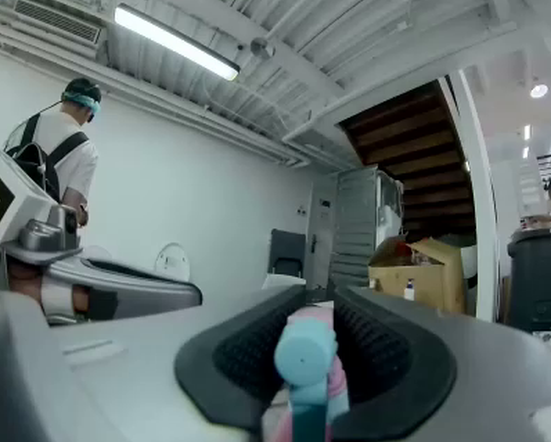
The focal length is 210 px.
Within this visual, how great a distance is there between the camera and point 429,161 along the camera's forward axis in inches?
76.38

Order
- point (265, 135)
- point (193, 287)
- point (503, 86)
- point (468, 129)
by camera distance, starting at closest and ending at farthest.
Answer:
point (193, 287) < point (468, 129) < point (503, 86) < point (265, 135)

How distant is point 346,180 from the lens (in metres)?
1.971

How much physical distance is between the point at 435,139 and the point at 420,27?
46.91 inches

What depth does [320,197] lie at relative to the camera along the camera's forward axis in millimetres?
3744

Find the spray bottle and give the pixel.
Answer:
[305, 360]

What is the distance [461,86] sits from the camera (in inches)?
39.14

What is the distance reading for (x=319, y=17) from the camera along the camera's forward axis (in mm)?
1162

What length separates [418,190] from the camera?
234.1 centimetres

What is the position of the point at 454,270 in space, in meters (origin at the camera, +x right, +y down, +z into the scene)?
(1.066, 0.354, 0.998)

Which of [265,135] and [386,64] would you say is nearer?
[386,64]

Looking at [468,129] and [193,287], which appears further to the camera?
[468,129]

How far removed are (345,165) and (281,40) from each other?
2218 millimetres

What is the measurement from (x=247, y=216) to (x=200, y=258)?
0.859m

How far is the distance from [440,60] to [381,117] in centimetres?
93.9

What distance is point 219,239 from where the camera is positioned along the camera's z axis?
2.872 metres

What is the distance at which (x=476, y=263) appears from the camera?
1.384 m

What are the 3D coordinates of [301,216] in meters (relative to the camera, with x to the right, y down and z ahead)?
(0.434, -0.067, 3.588)
